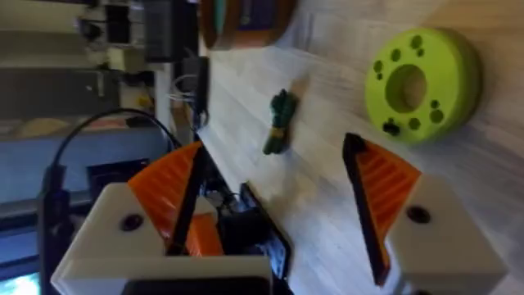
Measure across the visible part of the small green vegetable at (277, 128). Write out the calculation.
Real size ≈ 9.7 cm
Edges: (272, 153), (287, 91)
Size in pixels = sqrt((287 - 272)^2 + (153 - 91)^2) = 64 px
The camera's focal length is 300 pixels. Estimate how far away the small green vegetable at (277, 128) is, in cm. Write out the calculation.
Distance = focal length * real size / size in pixels = 300 * 9.7 / 64 = 45.5 cm
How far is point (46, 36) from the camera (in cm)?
431.9
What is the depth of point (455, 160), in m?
0.24
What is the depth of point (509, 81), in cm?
20.2
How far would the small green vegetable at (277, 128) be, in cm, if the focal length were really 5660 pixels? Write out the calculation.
Distance = focal length * real size / size in pixels = 5660 * 9.7 / 64 = 857.8 cm
